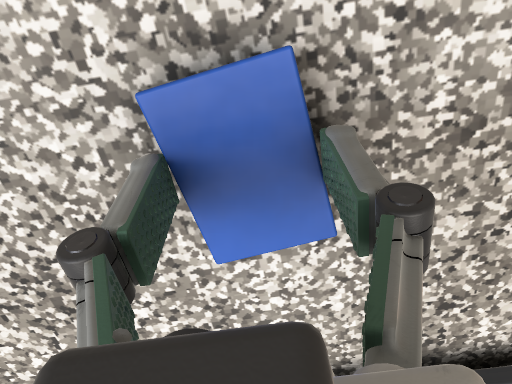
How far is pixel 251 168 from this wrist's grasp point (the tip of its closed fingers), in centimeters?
0.7

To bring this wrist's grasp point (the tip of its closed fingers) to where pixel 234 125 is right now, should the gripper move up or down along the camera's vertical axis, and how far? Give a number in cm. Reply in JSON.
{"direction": "up", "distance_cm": 2.0}

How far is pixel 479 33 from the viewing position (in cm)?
15.8

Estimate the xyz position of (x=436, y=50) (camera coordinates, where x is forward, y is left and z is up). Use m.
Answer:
(0.161, -0.073, 0.057)

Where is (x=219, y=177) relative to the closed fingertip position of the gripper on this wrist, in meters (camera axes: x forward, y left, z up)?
(0.008, 0.011, 0.001)

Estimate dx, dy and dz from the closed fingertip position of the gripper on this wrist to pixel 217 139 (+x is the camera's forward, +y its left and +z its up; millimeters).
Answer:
(-2, 11, 15)

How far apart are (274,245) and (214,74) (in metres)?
0.084

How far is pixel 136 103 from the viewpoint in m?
0.171

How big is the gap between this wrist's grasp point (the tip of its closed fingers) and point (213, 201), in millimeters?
22

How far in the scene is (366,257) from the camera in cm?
22.4

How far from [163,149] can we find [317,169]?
0.063 m

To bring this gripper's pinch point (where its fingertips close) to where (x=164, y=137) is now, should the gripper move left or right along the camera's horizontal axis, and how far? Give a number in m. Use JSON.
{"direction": "left", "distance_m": 0.032}

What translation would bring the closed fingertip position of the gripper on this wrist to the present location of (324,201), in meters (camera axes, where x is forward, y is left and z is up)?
(0.016, -0.034, -0.010)

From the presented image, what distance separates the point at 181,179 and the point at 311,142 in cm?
5.5

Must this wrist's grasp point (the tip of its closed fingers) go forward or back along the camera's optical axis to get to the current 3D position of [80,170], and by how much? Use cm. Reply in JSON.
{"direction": "forward", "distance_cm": 3.0}

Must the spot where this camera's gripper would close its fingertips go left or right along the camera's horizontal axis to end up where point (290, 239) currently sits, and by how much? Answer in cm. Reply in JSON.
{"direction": "right", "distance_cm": 2.0}

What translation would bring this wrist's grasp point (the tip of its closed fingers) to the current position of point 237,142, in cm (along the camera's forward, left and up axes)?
(-0.1, 0.3, 1.4)

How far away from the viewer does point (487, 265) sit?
229mm

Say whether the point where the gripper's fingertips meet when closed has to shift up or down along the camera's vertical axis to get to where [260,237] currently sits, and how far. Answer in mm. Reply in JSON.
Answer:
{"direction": "down", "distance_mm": 27}

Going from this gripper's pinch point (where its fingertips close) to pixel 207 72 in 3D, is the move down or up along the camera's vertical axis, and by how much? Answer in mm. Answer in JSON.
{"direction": "up", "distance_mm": 37}
